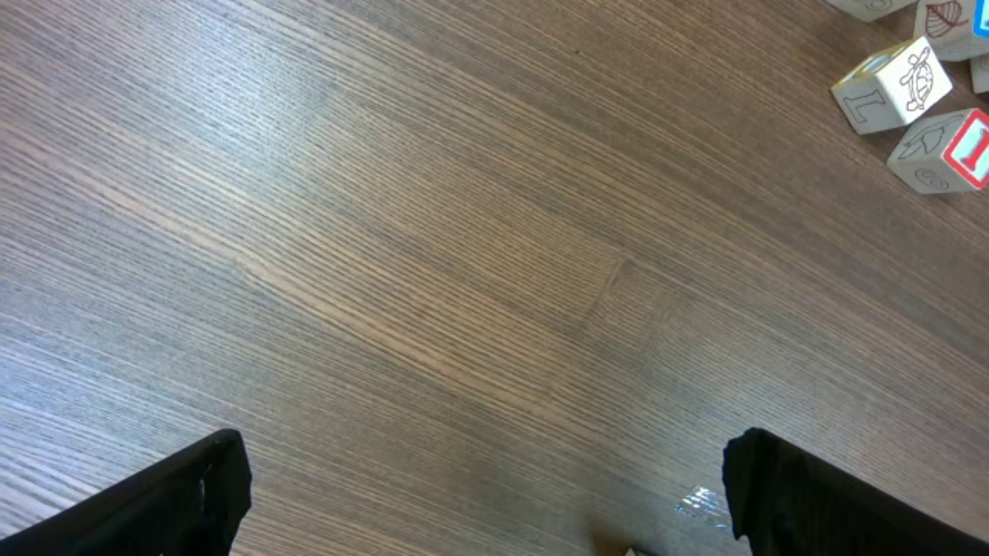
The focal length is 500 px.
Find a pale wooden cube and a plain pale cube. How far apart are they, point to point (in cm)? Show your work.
Pale wooden cube: pixel (938, 159), depth: about 24.6 cm
Plain pale cube: pixel (898, 82), depth: about 23.5 cm
Difference across the image: about 4.5 cm
Depth difference = 24.6 - 23.5 = 1.1 cm
Total distance = sqrt(difference across the image^2 + depth difference^2) = sqrt(4.5^2 + 1.1^2) = 4.6 cm
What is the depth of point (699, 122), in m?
0.26
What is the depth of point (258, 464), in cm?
24.4
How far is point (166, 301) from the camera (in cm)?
23.2
